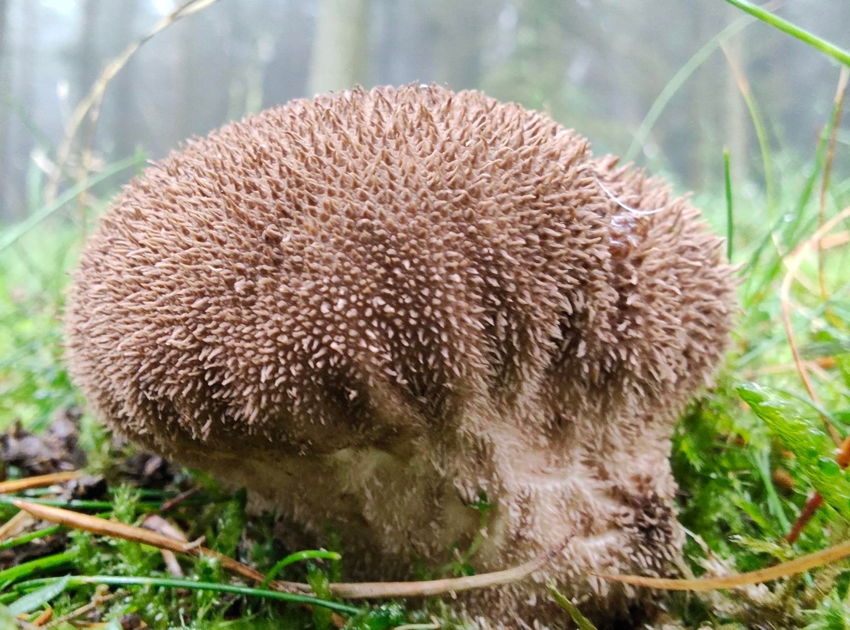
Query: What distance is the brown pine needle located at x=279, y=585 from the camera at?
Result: 6.2 cm
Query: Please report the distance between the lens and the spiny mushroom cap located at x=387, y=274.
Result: 5.1 cm
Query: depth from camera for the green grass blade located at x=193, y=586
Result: 5.7 cm
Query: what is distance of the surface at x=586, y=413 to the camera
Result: 6.0 cm
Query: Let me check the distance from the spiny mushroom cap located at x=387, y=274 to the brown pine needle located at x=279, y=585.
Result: 2.9 cm
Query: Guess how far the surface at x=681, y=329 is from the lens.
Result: 5.9 cm
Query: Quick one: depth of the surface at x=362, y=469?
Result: 5.8 cm
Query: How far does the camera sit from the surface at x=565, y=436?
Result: 6.1 cm
